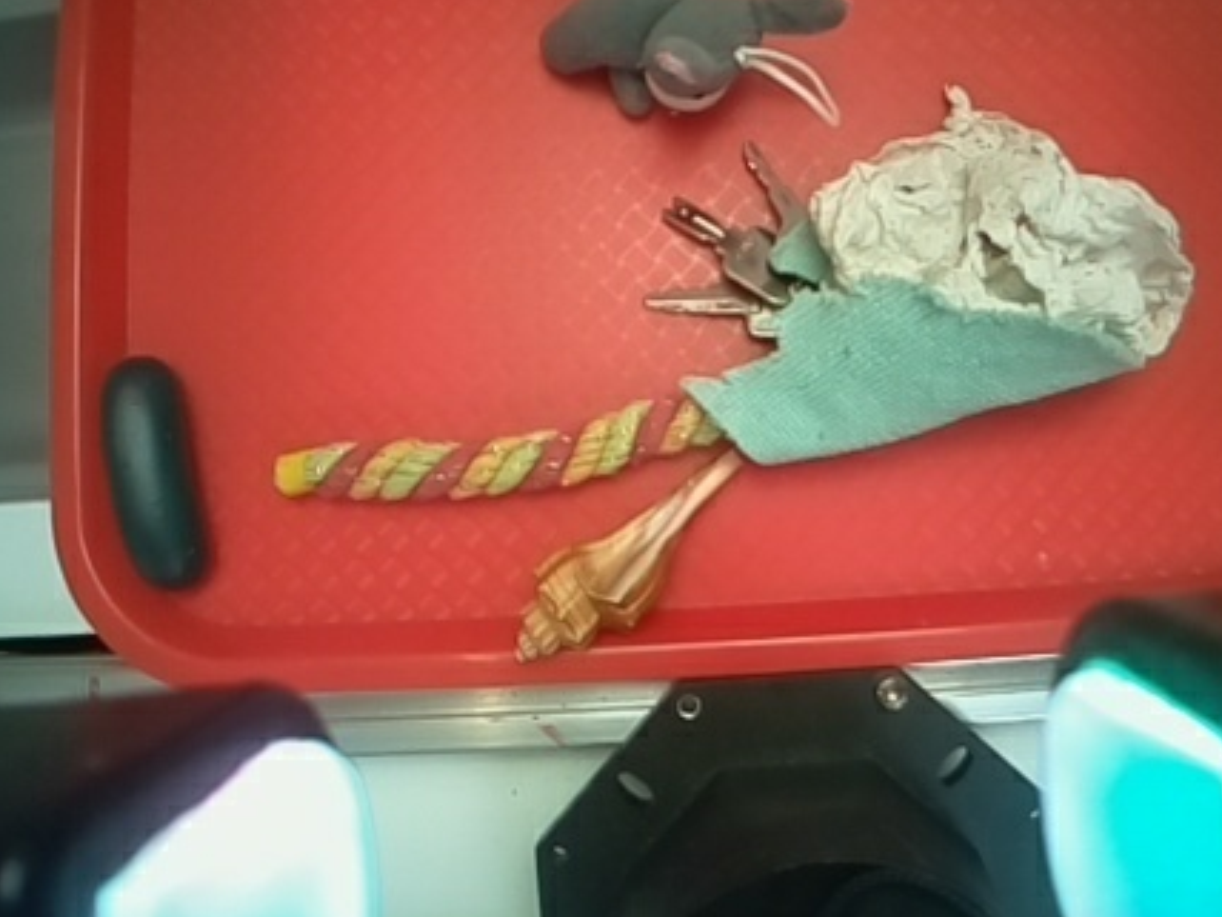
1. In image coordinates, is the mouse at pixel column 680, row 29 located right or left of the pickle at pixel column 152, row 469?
right
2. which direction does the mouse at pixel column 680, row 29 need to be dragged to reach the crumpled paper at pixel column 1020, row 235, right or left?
right
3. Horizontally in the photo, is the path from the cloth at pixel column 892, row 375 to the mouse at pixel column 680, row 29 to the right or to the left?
left
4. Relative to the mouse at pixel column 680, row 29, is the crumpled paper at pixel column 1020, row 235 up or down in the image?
down
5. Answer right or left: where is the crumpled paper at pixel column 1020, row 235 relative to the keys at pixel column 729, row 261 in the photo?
right
